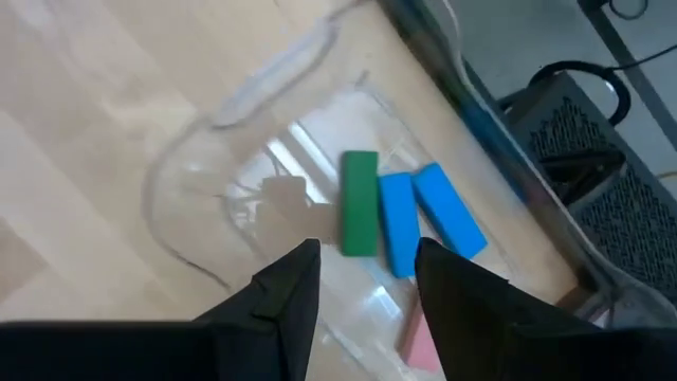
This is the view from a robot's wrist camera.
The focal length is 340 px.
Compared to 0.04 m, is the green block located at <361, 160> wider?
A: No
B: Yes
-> A
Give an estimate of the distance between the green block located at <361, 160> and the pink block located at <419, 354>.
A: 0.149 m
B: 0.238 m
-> A
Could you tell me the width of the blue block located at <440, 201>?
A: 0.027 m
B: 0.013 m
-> A
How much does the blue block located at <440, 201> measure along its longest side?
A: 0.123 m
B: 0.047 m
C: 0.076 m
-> C
